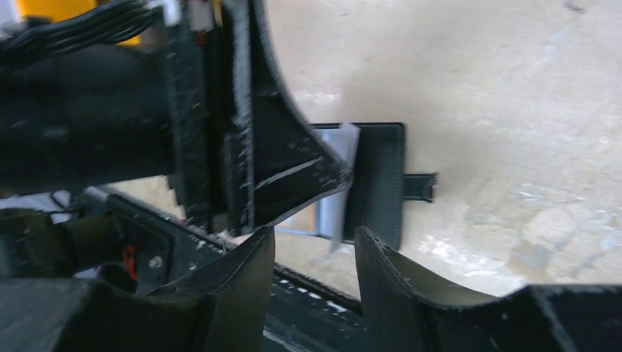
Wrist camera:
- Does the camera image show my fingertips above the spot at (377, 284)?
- yes
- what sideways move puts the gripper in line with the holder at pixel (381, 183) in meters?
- 0.055 metres to the right
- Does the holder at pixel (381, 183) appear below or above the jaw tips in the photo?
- above
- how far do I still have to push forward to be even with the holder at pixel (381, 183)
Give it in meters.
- 0.093 metres
